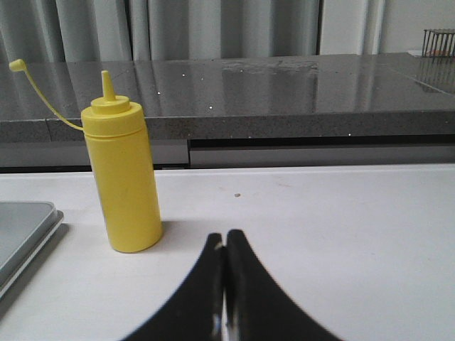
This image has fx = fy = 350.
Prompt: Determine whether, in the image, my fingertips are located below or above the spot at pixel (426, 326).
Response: above

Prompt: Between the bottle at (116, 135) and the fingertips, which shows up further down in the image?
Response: the fingertips

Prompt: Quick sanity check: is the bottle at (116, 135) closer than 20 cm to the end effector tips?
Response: no

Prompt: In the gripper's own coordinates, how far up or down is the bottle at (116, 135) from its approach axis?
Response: down by 2.4 cm

